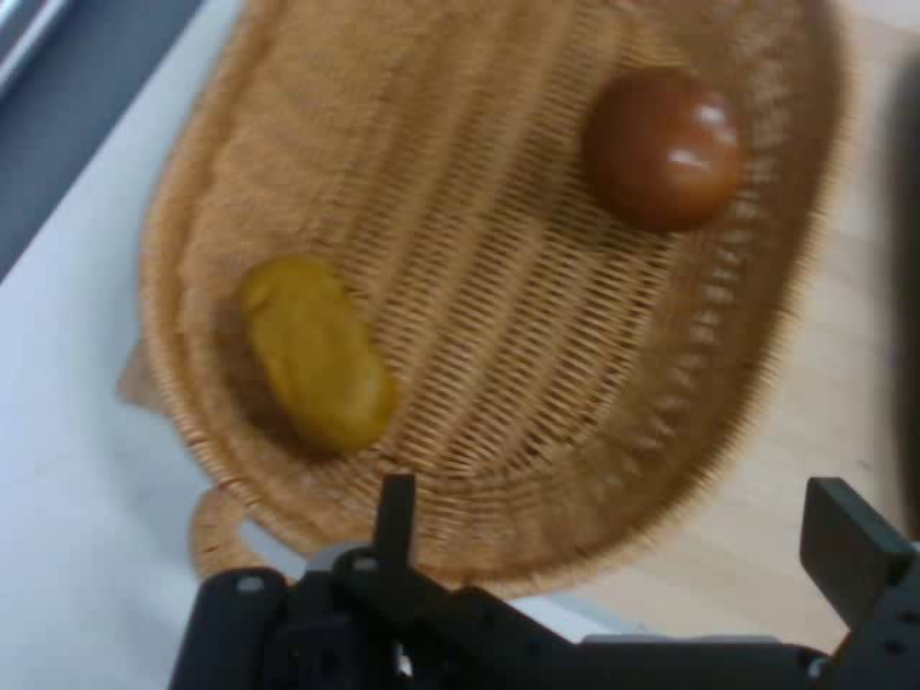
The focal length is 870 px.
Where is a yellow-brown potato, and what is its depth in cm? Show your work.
Pixel: (331, 380)
Endpoints: (267, 262), (366, 446)
Span in the image = √((366 − 267)² + (446 − 262)²) = 209 px
Physical span ≈ 9.0 cm
Distance = focal length × physical span / span in the image = 870 × 9.0 / 209 = 37.5 cm
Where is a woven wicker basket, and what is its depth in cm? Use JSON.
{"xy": [580, 358], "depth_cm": 41.4}
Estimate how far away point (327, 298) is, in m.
0.37
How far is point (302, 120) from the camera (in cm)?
42.5
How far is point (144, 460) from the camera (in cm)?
43.1
